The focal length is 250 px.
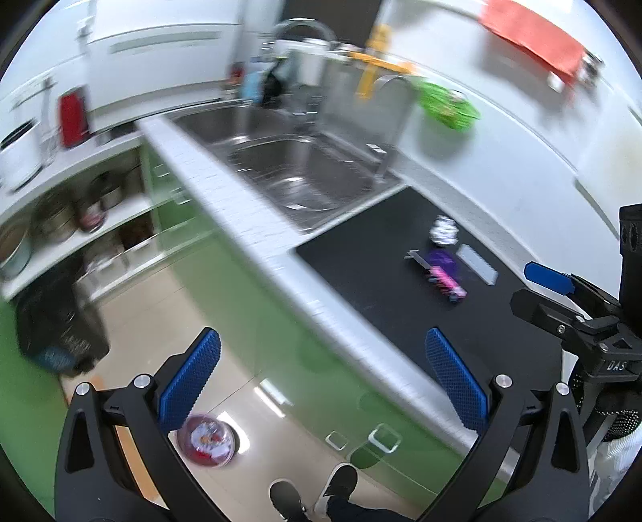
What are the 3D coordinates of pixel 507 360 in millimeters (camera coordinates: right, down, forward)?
(343, 184, 325)

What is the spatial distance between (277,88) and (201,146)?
44.6cm

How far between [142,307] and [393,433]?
1.222 metres

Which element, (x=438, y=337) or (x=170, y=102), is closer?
(x=438, y=337)

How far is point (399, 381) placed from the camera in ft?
0.895

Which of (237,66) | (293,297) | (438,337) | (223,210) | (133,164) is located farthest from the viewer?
(133,164)

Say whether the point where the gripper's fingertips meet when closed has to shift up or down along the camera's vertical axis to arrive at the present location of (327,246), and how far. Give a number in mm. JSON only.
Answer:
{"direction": "up", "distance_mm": 56}

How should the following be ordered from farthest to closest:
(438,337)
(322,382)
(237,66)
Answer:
(237,66), (322,382), (438,337)

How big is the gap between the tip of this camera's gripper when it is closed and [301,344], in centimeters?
29.4

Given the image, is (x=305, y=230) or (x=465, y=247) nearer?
(x=305, y=230)

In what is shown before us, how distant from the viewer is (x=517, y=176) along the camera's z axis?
0.457m

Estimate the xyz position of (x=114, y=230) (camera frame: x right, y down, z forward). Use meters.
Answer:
(-1.085, -0.155, 0.960)

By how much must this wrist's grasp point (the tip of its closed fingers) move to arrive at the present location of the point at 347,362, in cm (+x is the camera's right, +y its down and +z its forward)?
(3.7, 10.0, 17.3)

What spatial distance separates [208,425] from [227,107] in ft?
4.054

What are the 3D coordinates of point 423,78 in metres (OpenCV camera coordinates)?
(0.263, -0.462, 0.462)

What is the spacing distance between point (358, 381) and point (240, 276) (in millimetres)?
275

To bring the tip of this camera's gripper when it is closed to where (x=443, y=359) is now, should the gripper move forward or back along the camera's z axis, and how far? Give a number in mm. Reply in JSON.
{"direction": "back", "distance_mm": 43}

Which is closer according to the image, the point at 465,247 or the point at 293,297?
the point at 293,297

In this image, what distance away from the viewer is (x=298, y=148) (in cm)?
69.4

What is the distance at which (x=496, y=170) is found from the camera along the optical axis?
49.5cm

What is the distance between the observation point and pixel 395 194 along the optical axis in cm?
58.4

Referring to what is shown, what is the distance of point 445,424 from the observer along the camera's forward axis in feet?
0.788

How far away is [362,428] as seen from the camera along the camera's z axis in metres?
0.438

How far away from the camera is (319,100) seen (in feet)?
2.045

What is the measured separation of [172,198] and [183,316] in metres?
0.709

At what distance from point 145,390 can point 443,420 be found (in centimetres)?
33.4

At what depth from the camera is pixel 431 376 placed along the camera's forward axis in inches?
11.23
